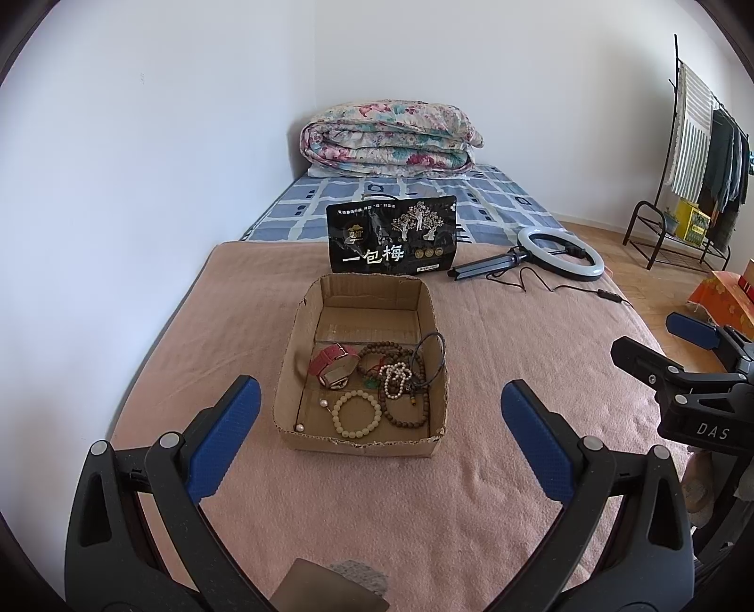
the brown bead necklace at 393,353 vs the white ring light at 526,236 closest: brown bead necklace
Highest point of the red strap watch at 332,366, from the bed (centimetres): 5.9
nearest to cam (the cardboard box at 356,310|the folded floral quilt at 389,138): cardboard box
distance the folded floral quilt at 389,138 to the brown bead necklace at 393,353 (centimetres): 96.2
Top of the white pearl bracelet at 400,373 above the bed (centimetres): 2.0
